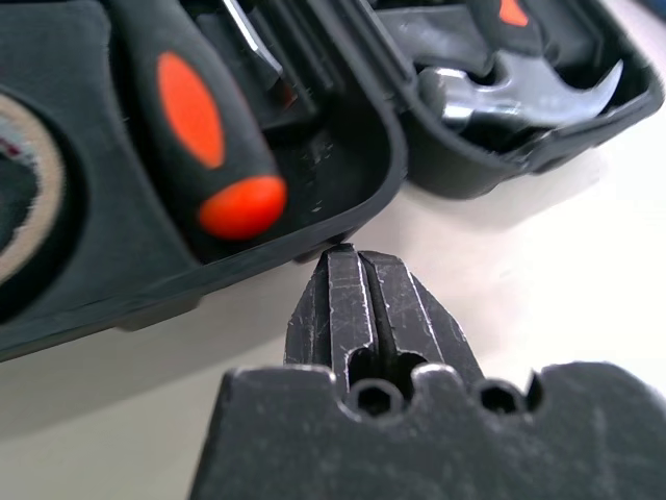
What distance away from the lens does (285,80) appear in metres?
0.133

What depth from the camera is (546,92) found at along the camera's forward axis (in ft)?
0.518

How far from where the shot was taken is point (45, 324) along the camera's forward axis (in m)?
0.075

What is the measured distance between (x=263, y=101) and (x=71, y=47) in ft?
0.179

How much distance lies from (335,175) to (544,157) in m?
0.077

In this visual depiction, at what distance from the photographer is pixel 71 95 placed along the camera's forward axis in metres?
0.105

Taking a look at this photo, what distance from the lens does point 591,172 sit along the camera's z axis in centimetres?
18.3

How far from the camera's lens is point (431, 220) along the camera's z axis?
0.153 meters

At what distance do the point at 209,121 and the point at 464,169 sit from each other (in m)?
0.084

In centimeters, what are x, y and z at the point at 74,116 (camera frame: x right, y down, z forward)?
(-6.5, -3.4, 10.3)

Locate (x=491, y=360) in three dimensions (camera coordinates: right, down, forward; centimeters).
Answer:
(5.4, 3.7, 13.5)

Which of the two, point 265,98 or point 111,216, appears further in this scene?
point 265,98

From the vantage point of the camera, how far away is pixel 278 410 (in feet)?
0.163

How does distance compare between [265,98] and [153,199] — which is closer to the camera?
[153,199]

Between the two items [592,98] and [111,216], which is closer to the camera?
[111,216]

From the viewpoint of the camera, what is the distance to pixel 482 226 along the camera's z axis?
0.157 metres

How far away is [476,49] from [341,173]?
0.081m

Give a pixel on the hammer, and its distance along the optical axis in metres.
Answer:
[519, 99], 0.152 metres
